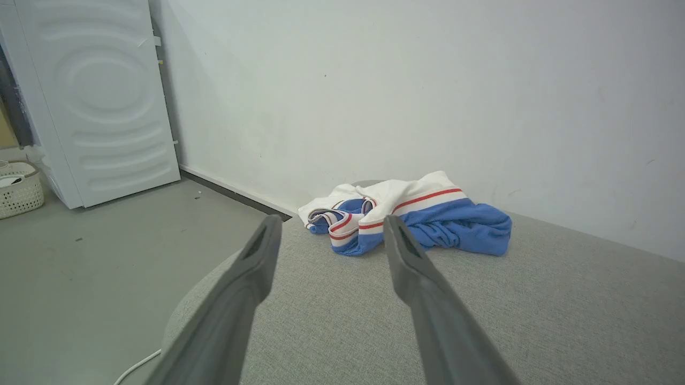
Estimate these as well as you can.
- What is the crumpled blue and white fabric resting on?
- It is lying on a grey fabric-like surface, next to the wall.
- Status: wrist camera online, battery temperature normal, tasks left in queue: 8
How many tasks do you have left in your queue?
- 8 tasks
- Looking at this photo, is the white appliance located at column 101, row 101 farther from the camera than the surface at column 609, row 233?
- yep
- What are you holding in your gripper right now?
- Nothing, it's empty.
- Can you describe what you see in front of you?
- A crumpled blue and white garment with red stripes lies on a grey surface by a pale wall, with a white appliance-like panel and a woven-looking basket on the left and my two gripper fingers in front.
